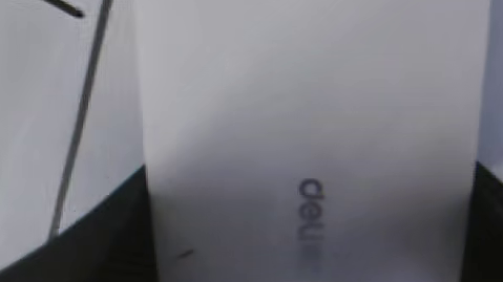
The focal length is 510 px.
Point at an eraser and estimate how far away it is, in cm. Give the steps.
Position in the image: (311, 84)
Edges: (141, 96), (481, 96)
Span in the image = 481 - 141 = 340 px
Physical span ≈ 6.0 cm
Depth = focal length · physical span / span in the image = 510 · 6.0 / 340 = 9.0 cm
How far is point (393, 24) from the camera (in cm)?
8.7
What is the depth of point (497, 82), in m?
0.15
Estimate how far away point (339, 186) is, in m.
0.10
